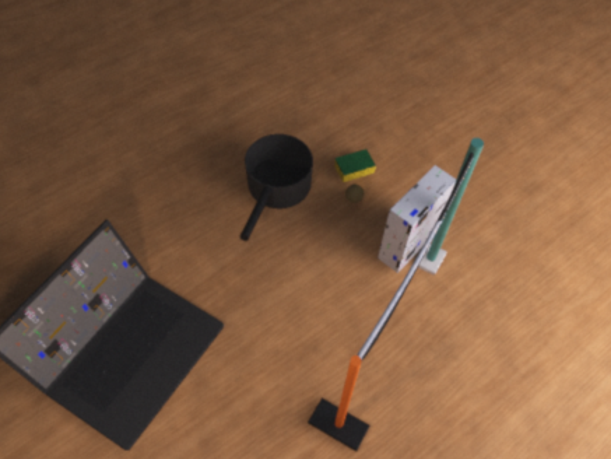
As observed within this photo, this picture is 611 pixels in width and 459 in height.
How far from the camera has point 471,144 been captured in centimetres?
112.0

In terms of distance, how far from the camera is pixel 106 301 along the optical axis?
136.1 centimetres

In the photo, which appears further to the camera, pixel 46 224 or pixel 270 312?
pixel 46 224

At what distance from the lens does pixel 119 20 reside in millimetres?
1924

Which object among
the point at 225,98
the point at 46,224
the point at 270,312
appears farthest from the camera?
the point at 225,98

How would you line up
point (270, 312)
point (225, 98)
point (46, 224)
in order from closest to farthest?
point (270, 312) < point (46, 224) < point (225, 98)

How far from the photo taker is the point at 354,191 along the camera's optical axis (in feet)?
5.076

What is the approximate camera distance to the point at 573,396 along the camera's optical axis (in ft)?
4.339

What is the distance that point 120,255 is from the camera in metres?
1.356

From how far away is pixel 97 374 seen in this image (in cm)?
132.0

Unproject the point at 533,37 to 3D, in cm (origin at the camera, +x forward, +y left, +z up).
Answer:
(194.4, -73.1, 61.6)

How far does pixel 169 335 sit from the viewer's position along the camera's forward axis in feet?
4.495

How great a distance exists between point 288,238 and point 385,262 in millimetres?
245

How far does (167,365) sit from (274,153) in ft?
2.031

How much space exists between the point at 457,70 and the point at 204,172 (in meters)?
0.831

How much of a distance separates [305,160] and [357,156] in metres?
0.139

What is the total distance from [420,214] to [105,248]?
2.203ft

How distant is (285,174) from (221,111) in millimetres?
285

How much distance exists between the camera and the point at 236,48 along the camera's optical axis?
1875 mm

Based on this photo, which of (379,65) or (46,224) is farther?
(379,65)

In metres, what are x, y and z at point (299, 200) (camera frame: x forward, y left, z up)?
(1.572, 0.013, 0.073)

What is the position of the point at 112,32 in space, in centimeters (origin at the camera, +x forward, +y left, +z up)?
(189.3, 57.9, 59.1)
